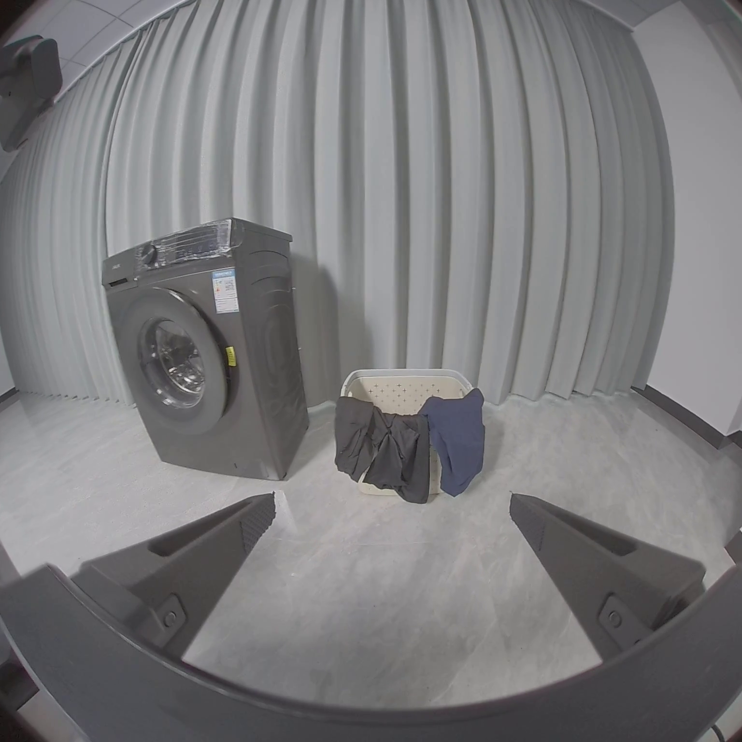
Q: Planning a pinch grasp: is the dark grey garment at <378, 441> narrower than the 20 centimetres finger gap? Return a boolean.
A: false
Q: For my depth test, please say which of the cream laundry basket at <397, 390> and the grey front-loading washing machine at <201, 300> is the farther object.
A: the cream laundry basket
